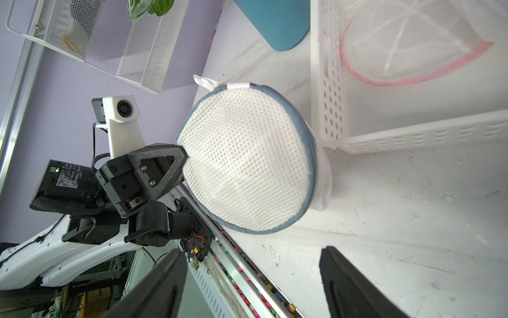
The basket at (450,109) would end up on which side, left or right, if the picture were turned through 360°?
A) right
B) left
A) right
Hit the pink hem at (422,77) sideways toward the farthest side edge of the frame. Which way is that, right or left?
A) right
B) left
B) left
